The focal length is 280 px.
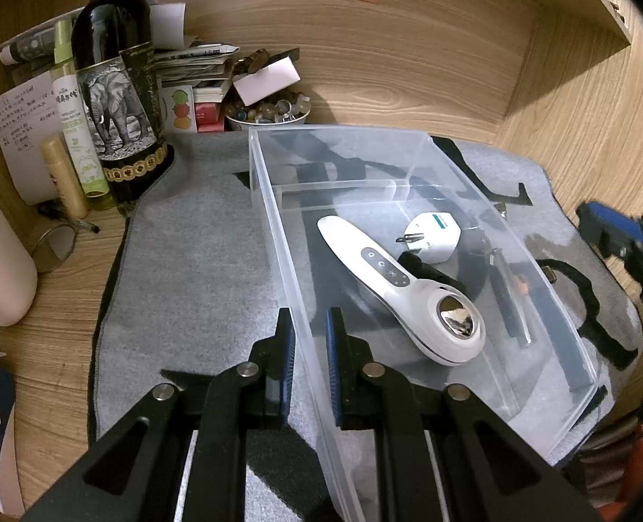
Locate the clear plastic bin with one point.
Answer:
(402,172)

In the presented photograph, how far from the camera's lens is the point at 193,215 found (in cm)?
22.3

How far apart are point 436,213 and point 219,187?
0.197 m

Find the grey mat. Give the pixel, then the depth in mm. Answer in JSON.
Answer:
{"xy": [204, 271], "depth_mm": 195}

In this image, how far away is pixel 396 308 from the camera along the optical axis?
0.559 feet

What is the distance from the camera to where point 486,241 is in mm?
180

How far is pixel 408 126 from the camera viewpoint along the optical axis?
1.392 feet

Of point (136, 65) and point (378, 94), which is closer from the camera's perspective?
point (136, 65)

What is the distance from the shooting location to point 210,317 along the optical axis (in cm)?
17.4

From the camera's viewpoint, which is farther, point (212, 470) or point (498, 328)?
point (498, 328)

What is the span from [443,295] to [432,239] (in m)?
0.056

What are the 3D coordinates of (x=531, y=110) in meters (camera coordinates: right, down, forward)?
(0.398, -0.272, 0.347)

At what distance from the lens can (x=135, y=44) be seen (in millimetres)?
120

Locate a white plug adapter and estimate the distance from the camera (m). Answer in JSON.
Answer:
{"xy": [433, 237], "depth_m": 0.202}

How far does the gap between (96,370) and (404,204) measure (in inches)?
12.06

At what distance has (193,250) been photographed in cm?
20.4

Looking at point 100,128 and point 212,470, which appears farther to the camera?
point 100,128

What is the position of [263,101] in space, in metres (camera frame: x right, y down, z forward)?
(-0.069, -0.190, 0.285)

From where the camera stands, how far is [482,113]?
415 millimetres

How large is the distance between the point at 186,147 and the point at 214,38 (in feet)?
0.562
